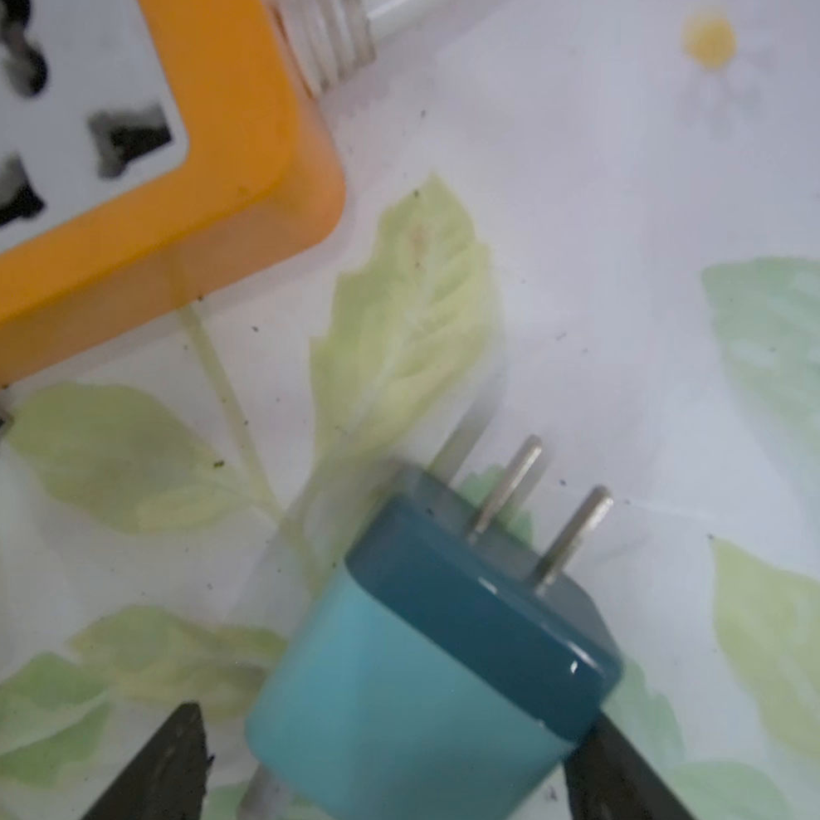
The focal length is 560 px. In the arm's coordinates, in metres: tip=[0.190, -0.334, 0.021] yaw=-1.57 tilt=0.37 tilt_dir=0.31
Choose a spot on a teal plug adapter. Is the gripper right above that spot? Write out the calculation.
Teal plug adapter: at (449, 670)
Spot straight below the gripper: (393, 736)
Error right in the picture ≈ 0.009 m
Error up in the picture ≈ 0.018 m
Picture right, in the arm's axes = (cos(yaw), sin(yaw)) = (cos(-1.57), sin(-1.57)) = (0.001, -1.000)
Picture up, in the arm's axes = (-sin(yaw), cos(yaw)) = (1.000, 0.001)
Move = error right × picture right + error up × picture up = 0.009 × (0.001, -1.000) + 0.018 × (1.000, 0.001) = (0.018, -0.009) m
Goal = tip + move = (0.190, -0.334) + (0.018, -0.009) = (0.208, -0.343) m
Length of the move = √(0.018² + (-0.009)²) = 0.02012 m
Lined up (within 0.02 m)? 0.02012 ≥ 0.02, so no
